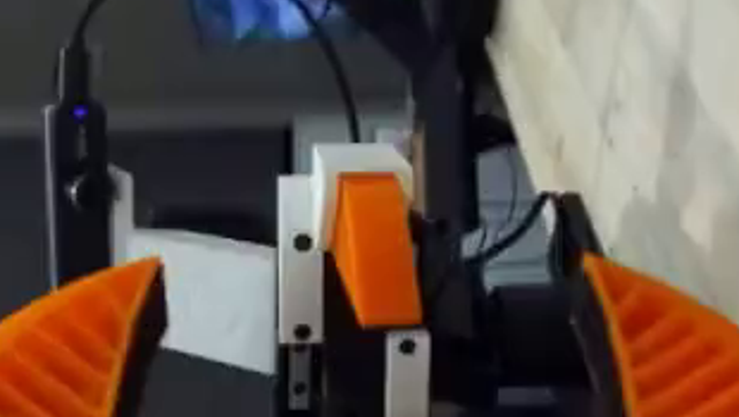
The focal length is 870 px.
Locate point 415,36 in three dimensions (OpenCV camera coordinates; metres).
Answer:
(0.058, -0.217, 1.107)

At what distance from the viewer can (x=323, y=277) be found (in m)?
0.371

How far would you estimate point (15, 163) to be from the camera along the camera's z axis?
346.0 centimetres

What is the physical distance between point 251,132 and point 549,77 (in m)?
2.940

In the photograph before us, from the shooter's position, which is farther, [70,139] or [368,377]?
[70,139]

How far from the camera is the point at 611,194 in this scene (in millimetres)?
538

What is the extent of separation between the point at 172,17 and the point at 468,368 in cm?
303.0

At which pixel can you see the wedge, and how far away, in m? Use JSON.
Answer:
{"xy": [375, 251], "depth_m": 0.290}

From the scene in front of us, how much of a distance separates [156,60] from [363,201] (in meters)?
3.311

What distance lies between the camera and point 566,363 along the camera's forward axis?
1.690 ft

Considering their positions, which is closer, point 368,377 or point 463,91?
point 368,377

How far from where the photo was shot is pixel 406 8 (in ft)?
3.509

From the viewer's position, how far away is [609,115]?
0.541 metres

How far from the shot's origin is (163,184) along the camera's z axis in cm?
334.0

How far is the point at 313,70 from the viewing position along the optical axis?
3.462m

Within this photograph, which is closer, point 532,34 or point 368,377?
point 368,377

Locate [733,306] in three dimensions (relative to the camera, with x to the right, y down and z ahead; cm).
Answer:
(16.1, 4.3, 39.0)

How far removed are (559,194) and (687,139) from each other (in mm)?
182
